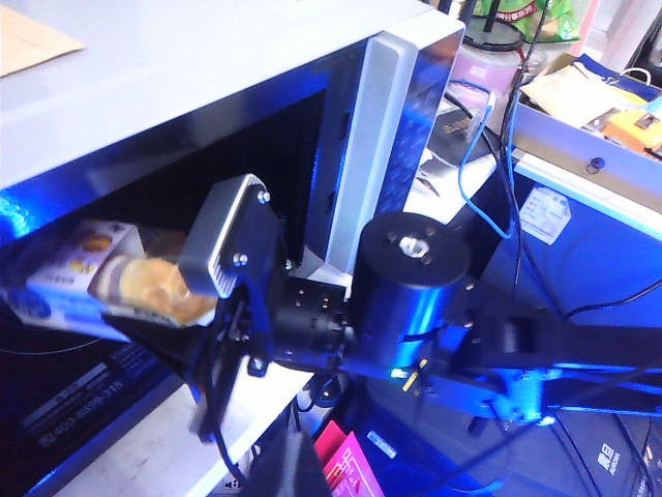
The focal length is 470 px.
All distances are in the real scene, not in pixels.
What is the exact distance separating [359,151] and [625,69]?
88.9cm

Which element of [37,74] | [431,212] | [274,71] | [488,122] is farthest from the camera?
[488,122]

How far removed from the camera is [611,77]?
813 mm

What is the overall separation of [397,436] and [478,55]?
0.626 m

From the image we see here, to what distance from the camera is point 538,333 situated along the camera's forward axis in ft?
0.927

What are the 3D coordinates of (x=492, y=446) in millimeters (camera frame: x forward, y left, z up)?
(657, -213, -274)

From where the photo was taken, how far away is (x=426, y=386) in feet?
0.959

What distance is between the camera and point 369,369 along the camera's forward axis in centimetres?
29.6

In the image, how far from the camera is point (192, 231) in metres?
0.236

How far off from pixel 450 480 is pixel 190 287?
0.572 metres

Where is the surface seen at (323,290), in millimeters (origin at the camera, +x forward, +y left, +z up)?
(303, 11, -26)

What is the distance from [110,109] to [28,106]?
0.032m

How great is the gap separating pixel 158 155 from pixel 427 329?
16.5 centimetres

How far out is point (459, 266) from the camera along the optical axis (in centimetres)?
24.5

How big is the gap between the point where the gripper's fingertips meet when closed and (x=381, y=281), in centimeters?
15.0

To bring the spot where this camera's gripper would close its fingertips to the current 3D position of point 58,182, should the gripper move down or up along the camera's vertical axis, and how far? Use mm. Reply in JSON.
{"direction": "up", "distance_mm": 64}

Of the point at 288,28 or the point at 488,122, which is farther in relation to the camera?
the point at 488,122

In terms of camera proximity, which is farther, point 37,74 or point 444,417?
point 444,417

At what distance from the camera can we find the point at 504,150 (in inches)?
28.48

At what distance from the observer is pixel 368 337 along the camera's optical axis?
0.908 feet

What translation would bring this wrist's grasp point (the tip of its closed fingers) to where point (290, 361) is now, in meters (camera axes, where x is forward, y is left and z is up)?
(0.212, 0.023, -0.036)

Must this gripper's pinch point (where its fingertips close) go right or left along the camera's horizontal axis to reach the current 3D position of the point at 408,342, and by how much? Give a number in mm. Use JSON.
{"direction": "right", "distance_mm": 48}

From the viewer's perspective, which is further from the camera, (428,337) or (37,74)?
(428,337)

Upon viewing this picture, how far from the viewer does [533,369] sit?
265 mm

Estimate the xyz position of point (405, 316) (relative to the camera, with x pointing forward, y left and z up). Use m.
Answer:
(0.250, -0.035, -0.036)

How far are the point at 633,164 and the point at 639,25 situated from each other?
44.5cm

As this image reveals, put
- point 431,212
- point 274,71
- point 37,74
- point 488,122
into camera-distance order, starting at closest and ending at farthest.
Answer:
point 37,74, point 274,71, point 431,212, point 488,122
